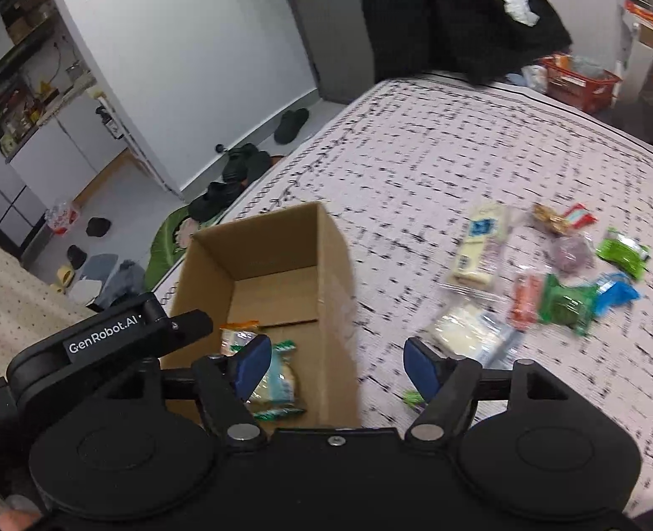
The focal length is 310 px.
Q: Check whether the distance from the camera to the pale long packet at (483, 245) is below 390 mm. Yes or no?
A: Yes
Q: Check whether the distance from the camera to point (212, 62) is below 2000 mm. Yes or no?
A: Yes
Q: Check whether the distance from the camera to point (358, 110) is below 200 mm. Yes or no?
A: No
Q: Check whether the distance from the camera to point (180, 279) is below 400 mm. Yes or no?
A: Yes
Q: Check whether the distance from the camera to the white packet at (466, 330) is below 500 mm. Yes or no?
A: Yes
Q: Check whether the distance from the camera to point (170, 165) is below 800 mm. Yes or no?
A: No
